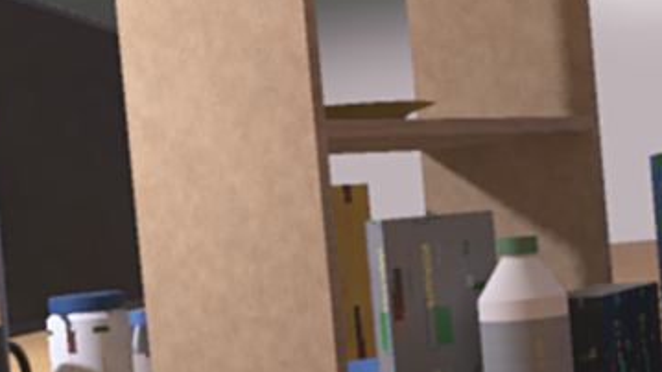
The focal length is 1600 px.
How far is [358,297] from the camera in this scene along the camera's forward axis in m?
1.65

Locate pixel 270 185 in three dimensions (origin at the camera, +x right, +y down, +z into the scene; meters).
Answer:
(-0.047, -0.001, 1.263)

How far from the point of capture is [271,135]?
1.26m

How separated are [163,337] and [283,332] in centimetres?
14.1

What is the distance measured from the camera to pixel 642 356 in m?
1.34

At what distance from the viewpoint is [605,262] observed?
1.52 meters

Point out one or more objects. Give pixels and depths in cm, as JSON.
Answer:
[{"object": "monitor", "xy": [52, 159], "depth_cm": 168.4}, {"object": "box", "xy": [616, 345], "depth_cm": 128.3}]

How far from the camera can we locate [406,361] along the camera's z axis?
1.20 meters

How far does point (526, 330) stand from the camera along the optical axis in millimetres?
1151

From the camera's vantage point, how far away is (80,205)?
5.751 ft

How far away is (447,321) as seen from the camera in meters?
1.21

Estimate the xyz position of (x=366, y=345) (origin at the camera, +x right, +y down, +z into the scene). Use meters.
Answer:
(0.036, 0.165, 1.650)
